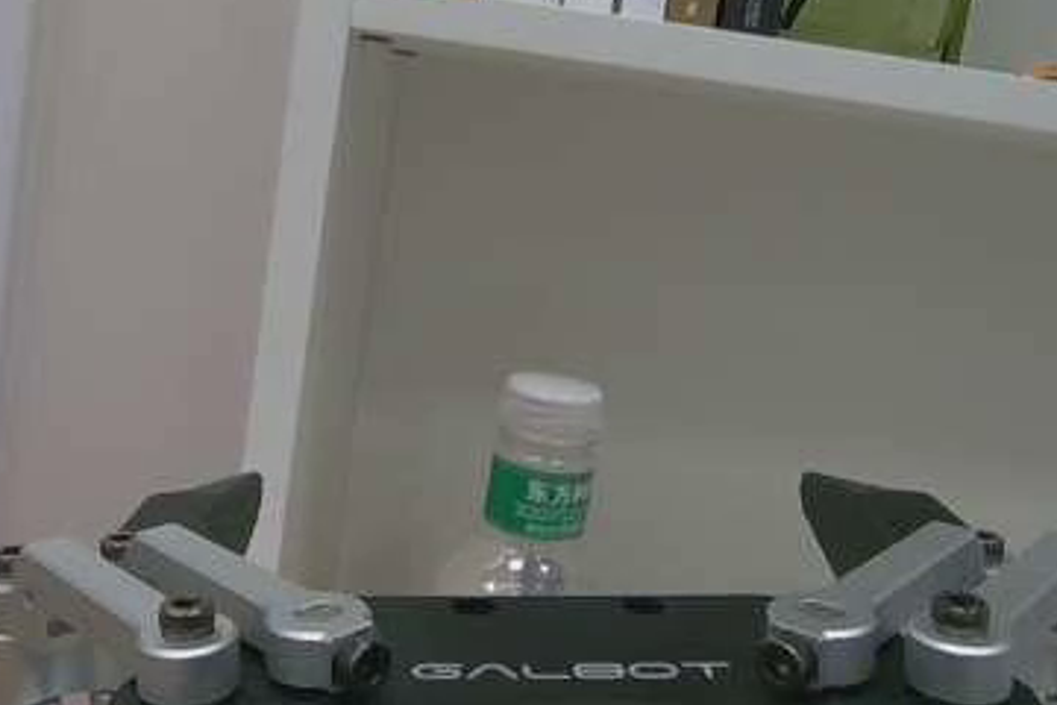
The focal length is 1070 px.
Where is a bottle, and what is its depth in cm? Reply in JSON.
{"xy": [538, 494], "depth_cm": 38.2}
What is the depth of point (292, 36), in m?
0.57
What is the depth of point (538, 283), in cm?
57.2
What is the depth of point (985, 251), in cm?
56.5
